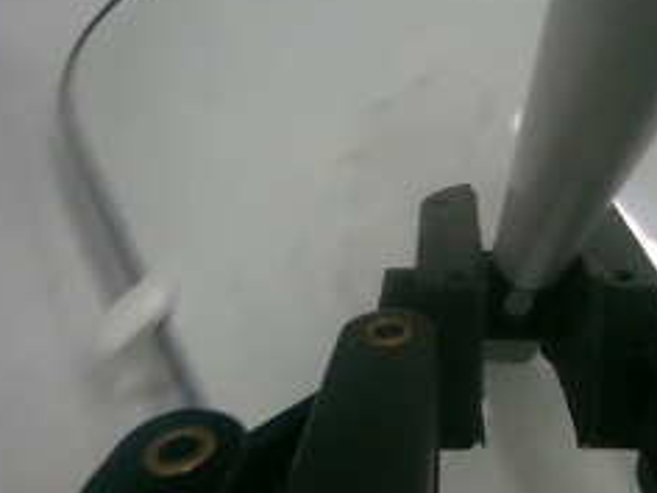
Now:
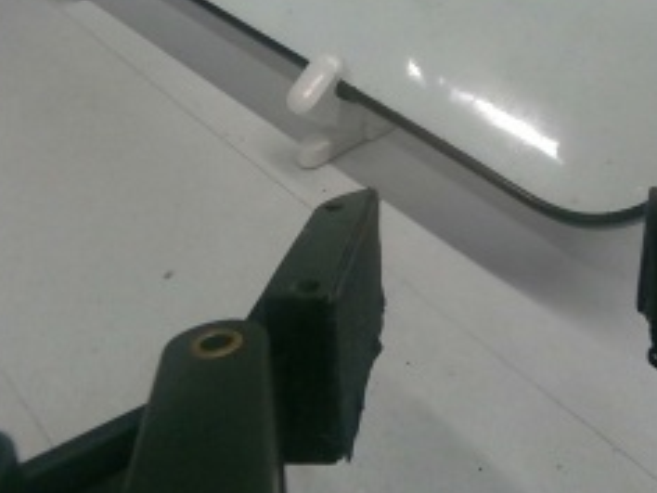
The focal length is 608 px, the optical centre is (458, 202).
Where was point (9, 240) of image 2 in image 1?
out of view
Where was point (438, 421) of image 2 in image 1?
out of view
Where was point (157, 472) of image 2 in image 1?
on the gripper
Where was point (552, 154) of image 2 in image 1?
out of view
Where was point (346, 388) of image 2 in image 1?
on the gripper
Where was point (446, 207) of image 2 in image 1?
out of view
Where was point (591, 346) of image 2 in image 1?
out of view
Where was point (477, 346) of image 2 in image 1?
out of view
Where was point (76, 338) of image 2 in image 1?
out of view
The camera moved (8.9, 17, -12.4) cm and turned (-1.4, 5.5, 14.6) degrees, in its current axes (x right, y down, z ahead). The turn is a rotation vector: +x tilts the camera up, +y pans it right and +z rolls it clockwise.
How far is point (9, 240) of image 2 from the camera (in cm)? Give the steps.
In image 1: out of view, so can't triangulate
Estimated depth ≈ 18.2 cm
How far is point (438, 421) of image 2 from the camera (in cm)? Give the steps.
In image 1: out of view, so can't triangulate
Estimated depth ≈ 15.4 cm
